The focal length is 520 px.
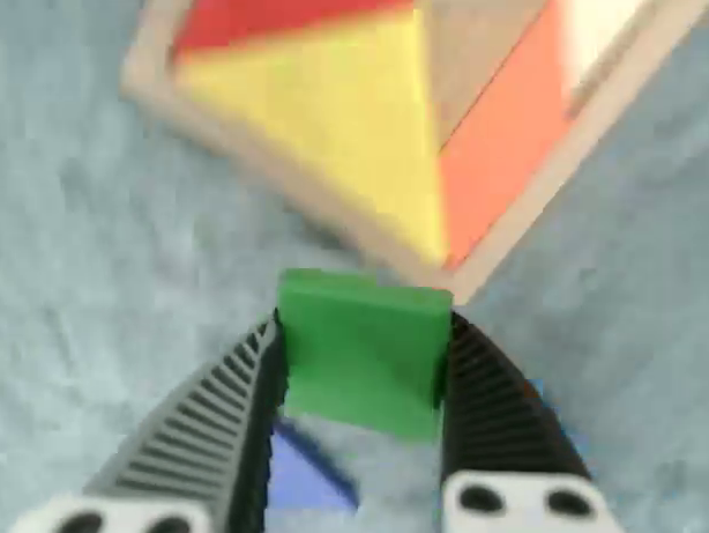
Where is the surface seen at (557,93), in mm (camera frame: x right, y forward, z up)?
(56, 147, 48)

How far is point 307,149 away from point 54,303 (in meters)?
0.11

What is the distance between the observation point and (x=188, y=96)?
14.6cm

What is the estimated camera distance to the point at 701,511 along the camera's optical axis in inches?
8.34

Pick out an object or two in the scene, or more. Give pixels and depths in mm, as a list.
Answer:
- green square (360, 355): 119 mm

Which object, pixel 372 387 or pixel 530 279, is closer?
pixel 372 387

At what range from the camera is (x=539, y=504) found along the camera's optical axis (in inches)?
2.86

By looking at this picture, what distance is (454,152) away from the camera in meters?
0.15

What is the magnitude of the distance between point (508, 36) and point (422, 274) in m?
0.07

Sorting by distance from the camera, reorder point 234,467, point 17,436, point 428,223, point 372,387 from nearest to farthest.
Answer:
point 234,467, point 372,387, point 428,223, point 17,436

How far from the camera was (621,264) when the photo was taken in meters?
0.17

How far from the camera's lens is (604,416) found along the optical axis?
7.71 inches

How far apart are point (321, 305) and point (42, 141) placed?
0.348 feet

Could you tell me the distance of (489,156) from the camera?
15.3 cm

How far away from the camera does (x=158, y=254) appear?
0.567ft

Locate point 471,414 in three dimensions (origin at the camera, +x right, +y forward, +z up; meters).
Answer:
(0.021, 0.094, -0.026)

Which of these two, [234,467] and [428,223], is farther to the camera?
[428,223]

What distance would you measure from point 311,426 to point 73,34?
5.91 inches
